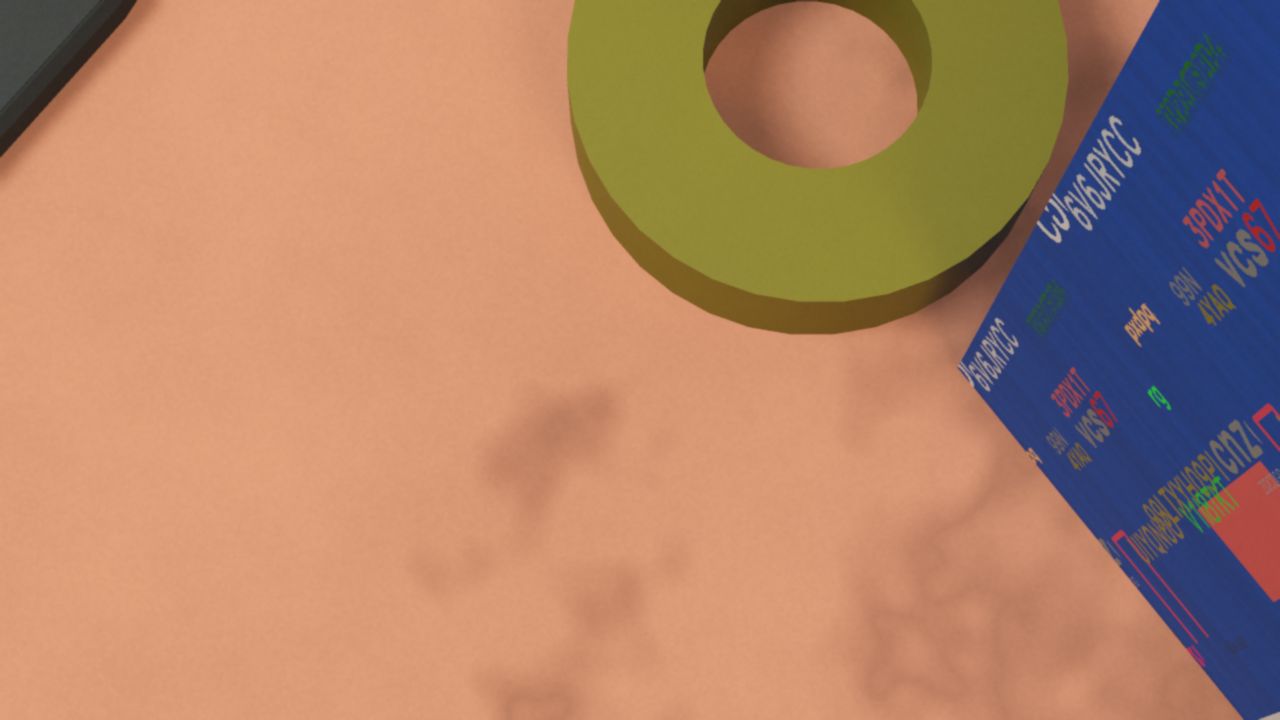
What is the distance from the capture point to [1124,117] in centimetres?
24.2

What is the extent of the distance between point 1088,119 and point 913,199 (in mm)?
38

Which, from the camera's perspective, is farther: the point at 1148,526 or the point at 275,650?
the point at 275,650

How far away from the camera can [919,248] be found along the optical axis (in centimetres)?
34.2

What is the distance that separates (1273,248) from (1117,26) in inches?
5.67

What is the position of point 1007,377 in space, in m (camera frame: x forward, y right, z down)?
(0.337, 0.050, 0.002)

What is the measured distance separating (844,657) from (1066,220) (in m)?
0.094

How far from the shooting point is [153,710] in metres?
0.347

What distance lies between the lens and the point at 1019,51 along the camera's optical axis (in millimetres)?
348

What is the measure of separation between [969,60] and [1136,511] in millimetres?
68

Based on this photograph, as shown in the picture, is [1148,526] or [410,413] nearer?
[1148,526]

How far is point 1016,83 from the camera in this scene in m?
0.347

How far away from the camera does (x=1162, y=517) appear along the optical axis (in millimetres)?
317

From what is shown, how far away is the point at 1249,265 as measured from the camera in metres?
0.239

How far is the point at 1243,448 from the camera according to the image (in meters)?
0.274

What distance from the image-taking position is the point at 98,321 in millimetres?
359

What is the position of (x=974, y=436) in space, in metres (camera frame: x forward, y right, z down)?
(0.355, 0.048, 0.011)

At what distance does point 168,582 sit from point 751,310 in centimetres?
9.0

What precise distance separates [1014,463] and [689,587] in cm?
4.9

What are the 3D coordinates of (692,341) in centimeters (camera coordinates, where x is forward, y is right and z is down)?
(35.8, 0.8, -0.3)
